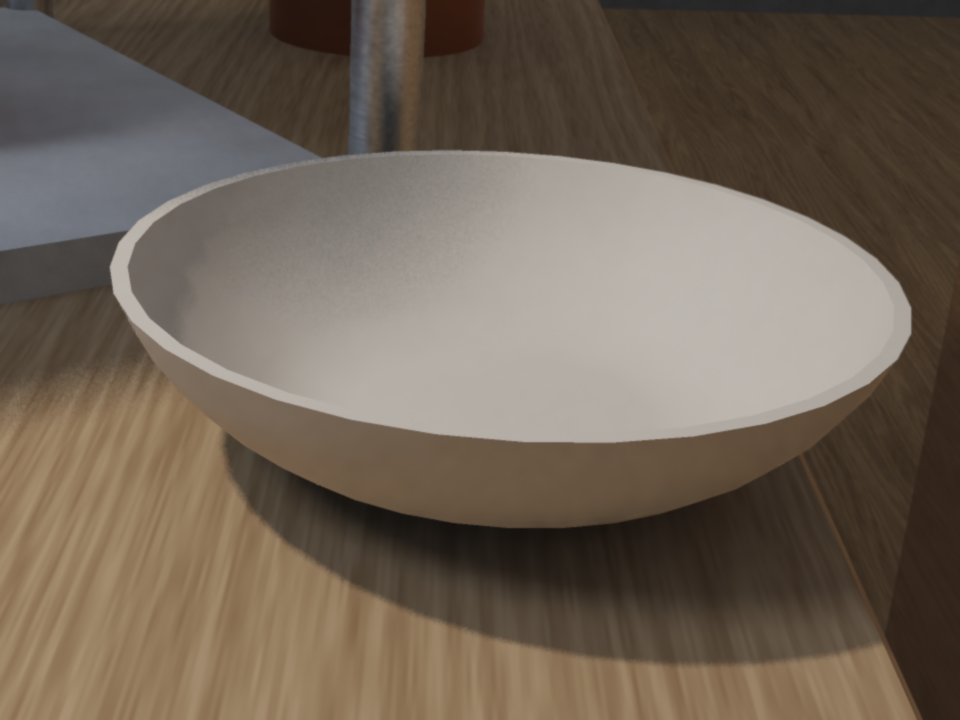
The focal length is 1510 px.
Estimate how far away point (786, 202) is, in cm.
243.8
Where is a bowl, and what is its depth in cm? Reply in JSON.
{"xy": [508, 330], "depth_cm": 33.3}
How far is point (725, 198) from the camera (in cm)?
33.0
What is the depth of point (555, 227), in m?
0.345
